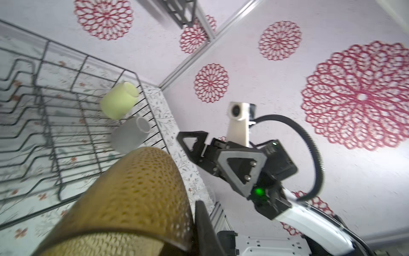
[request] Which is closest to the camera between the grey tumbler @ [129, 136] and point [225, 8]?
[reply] The grey tumbler @ [129, 136].
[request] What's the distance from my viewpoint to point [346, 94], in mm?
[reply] Approx. 559 mm.
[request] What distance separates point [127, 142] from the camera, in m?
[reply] Approx. 0.409 m.
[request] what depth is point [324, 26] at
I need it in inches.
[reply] Approx. 22.9 in.
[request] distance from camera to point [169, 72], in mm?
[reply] Approx. 873 mm.
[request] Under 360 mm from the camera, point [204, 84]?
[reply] No.
